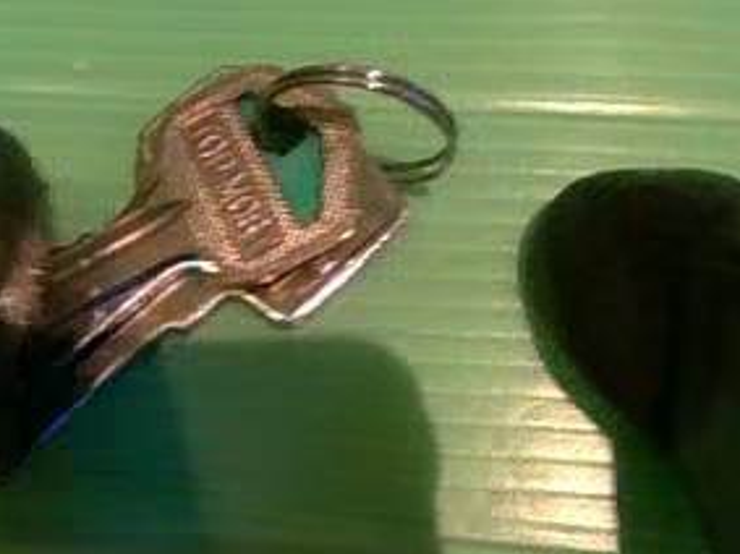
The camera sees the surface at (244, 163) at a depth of 104 millimetres.
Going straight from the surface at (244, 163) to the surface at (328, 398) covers 24 millimetres.
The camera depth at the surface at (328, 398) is 105 millimetres.
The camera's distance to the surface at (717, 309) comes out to 95 millimetres.
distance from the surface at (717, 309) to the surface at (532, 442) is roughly 21 millimetres
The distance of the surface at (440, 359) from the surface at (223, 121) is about 32 millimetres.
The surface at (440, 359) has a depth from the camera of 106 millimetres.
